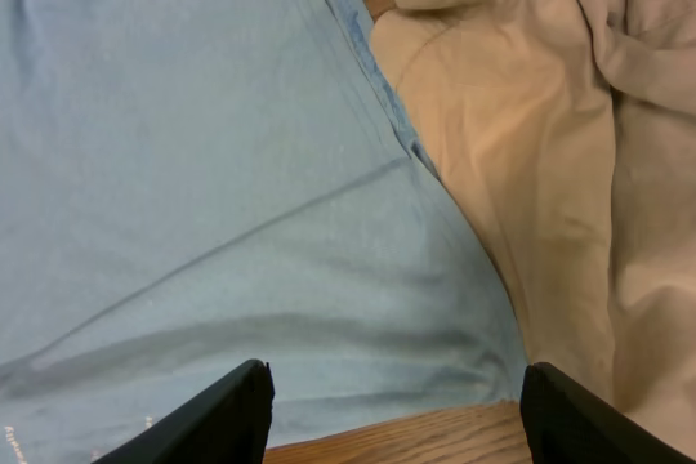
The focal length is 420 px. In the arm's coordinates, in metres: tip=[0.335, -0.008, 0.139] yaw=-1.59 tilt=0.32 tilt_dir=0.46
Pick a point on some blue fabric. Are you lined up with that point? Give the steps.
Blue fabric: at (226, 230)
Where the gripper would land: (435, 253)
Offset right in the picture ≈ -0.131 m
Offset up in the picture ≈ 0.009 m
Picture right, in the arm's axes = (cos(yaw), sin(yaw)) = (cos(-1.59), sin(-1.59)) = (-0.019, -1.000)
Picture up, in the arm's axes = (-sin(yaw), cos(yaw)) = (1.000, -0.019)
Move = offset right × picture right + offset up × picture up = -0.131 × (-0.019, -1.000) + 0.009 × (1.000, -0.019) = (0.011, 0.131) m
Goal = tip + move = (0.335, -0.008) + (0.011, 0.131) = (0.346, 0.123) m
Length of the move = √(0.011² + 0.131²) = 0.131 m
Lined up (within 0.02 m)? 0.131 ≥ 0.02, so no
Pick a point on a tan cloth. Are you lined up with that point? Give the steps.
Tan cloth: at (670, 322)
Where the gripper would land: (435, 253)
Offset right in the picture ≈ 0.102 m
Offset up in the picture ≈ -0.016 m
Picture right, in the arm's axes = (cos(yaw), sin(yaw)) = (cos(-1.59), sin(-1.59)) = (-0.019, -1.000)
Picture up, in the arm's axes = (-sin(yaw), cos(yaw)) = (1.000, -0.019)
Move = offset right × picture right + offset up × picture up = 0.102 × (-0.019, -1.000) + (-0.016) × (1.000, -0.019) = (-0.018, -0.102) m
Goal = tip + move = (0.335, -0.008) + (-0.018, -0.102) = (0.317, -0.110) m
Length of the move = √((-0.018)² + (-0.102)²) = 0.104 m
Lined up (within 0.02 m)? 0.104 ≥ 0.02, so no
